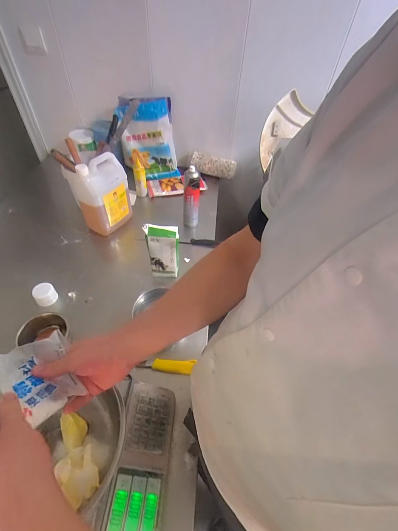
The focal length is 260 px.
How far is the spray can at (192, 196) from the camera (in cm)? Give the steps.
Edges: (192, 165), (190, 228)
True size ≈ 26.4 cm
Size in the image = √((192 - 190)² + (228 - 165)²) = 63 px
Depth = focal length · true size / size in the image = 260 · 26.4 / 63 = 109.0 cm
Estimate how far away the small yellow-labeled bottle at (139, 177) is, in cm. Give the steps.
Edges: (137, 157), (142, 197)
True size ≈ 19.6 cm
Size in the image = √((142 - 137)² + (197 - 157)²) = 40 px
Depth = focal length · true size / size in the image = 260 · 19.6 / 40 = 127.4 cm
